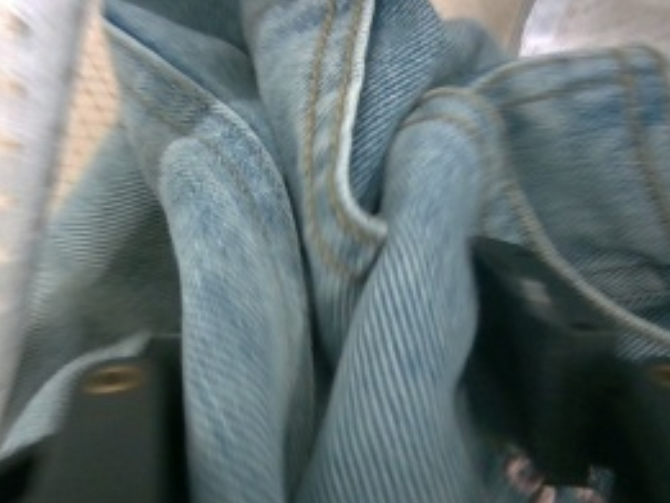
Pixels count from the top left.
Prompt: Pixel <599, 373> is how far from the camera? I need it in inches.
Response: 3 in

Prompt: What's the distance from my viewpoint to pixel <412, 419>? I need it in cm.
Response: 7 cm

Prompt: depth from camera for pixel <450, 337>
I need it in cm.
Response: 7 cm

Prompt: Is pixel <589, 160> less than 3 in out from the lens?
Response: No

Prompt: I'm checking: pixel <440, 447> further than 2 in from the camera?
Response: Yes

